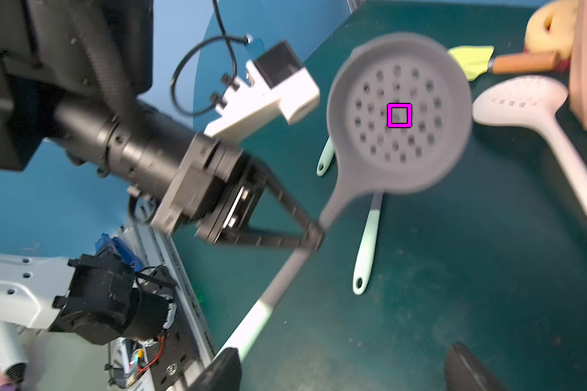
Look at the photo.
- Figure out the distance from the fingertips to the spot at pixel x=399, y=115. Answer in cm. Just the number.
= 18.5
